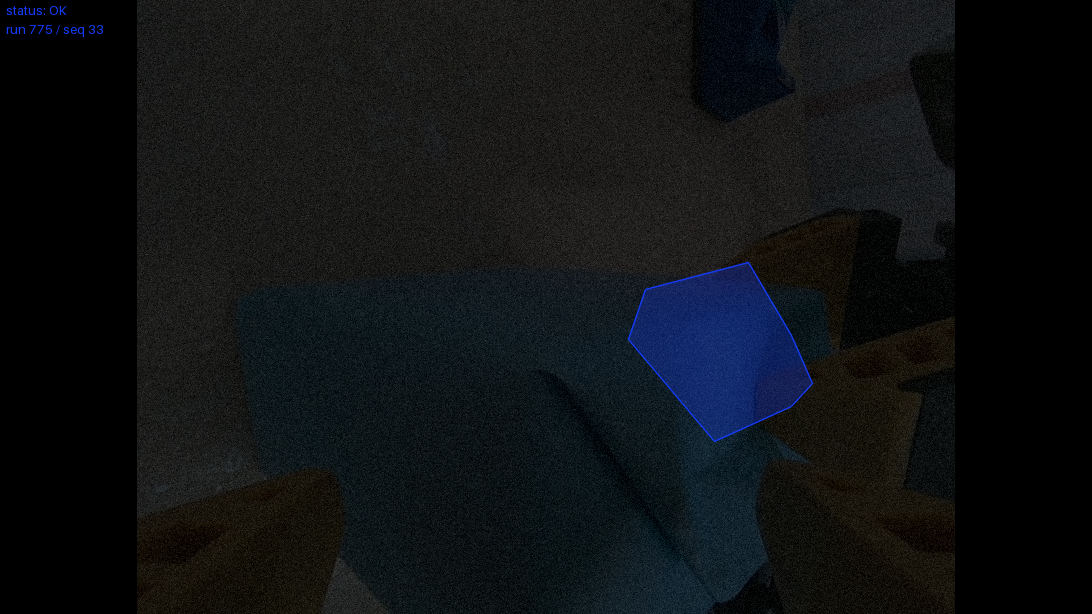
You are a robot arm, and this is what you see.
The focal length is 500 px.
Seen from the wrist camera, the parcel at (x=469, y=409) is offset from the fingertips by 0.015 m left.
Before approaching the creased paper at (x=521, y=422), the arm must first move 0.004 m left and 0.016 m up.
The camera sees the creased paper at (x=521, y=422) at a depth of 0.086 m.
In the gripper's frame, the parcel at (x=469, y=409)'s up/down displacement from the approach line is 0.011 m up.
